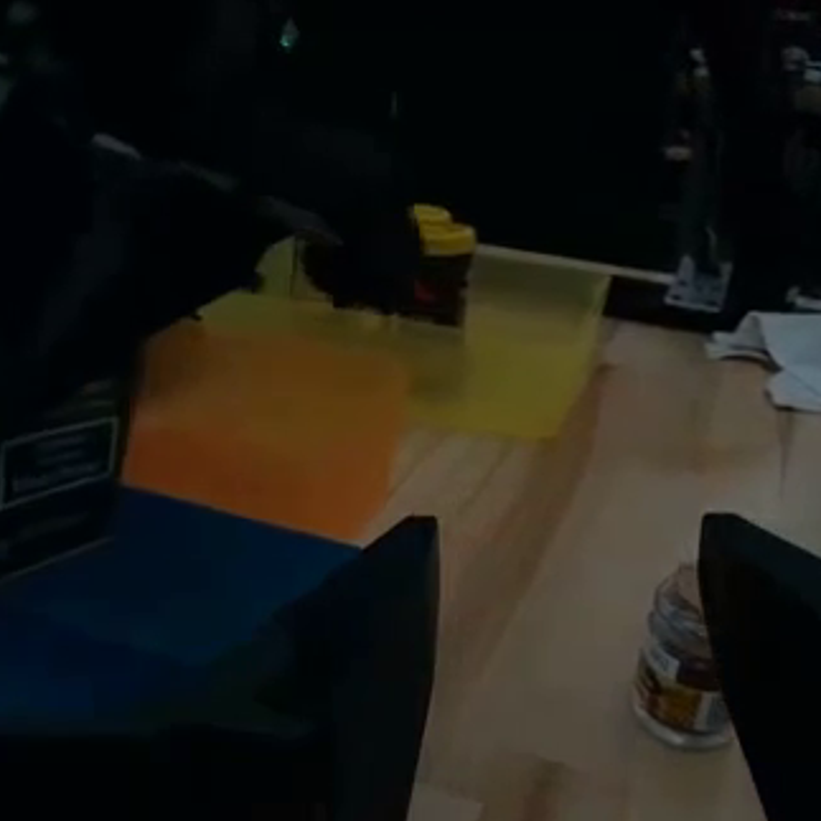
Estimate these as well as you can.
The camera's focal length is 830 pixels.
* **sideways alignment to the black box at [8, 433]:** 148 mm to the left
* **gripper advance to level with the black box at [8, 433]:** 116 mm
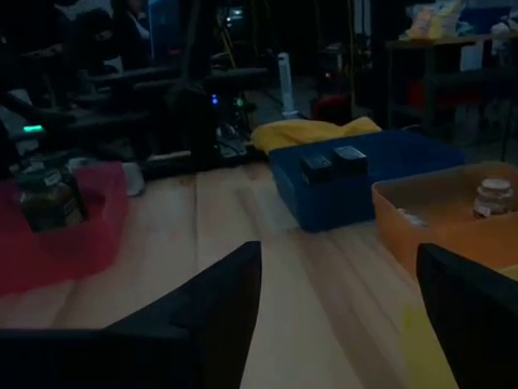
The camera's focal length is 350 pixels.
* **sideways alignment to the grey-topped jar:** 199 mm to the right
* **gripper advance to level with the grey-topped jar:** 278 mm
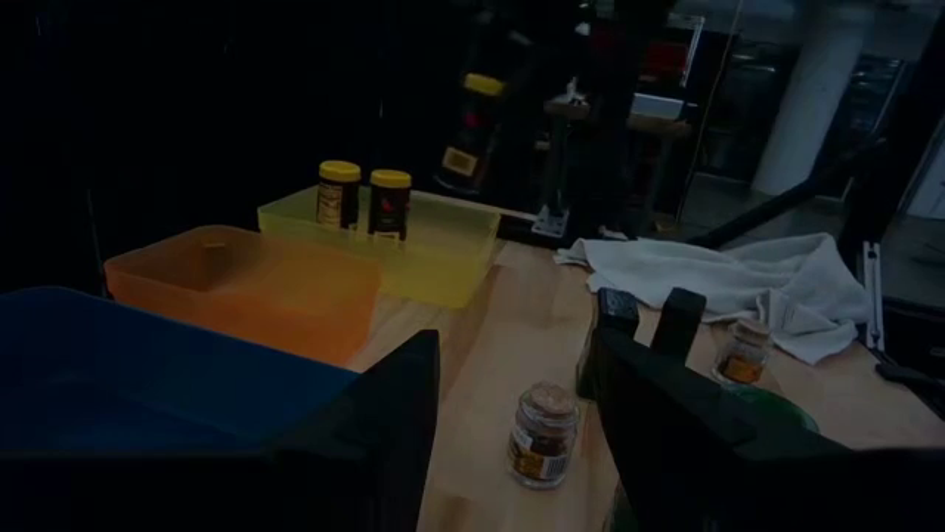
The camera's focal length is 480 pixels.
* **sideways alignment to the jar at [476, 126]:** 12 mm to the left
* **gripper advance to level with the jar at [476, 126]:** 381 mm
